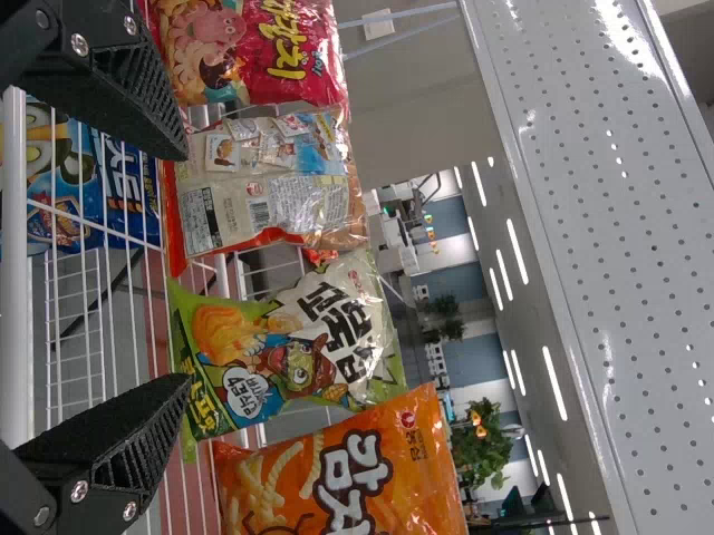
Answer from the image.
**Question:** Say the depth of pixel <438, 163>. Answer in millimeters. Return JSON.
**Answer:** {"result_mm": 2219}

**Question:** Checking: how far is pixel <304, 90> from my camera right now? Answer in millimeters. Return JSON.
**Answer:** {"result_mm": 490}

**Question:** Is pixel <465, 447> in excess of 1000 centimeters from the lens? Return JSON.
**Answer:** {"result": false}

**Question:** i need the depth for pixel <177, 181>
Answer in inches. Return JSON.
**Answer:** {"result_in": 16.3}

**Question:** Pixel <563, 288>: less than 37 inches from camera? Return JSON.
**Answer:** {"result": true}

